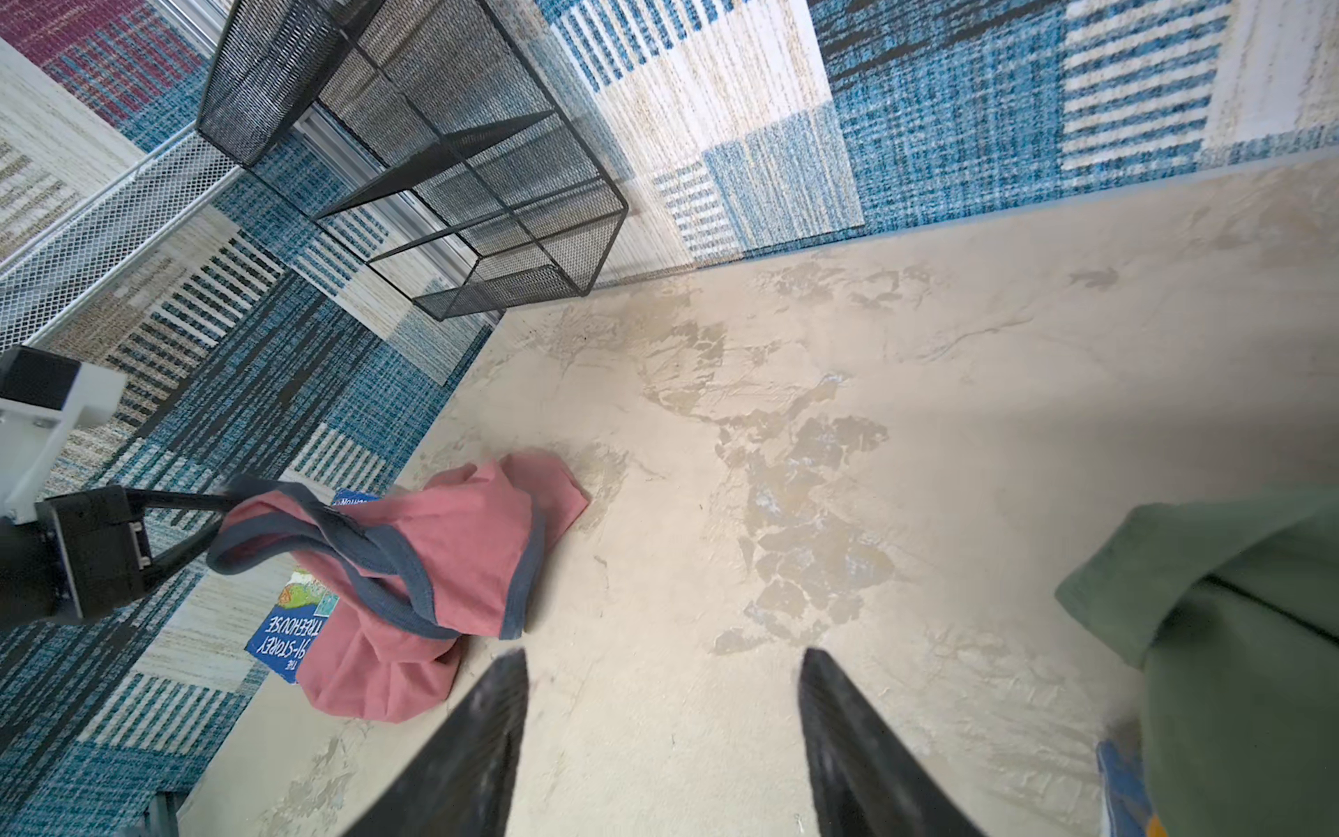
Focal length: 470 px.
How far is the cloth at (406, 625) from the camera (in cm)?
35.6
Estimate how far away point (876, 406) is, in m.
0.323
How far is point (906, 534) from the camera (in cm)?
26.9
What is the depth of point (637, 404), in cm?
46.5
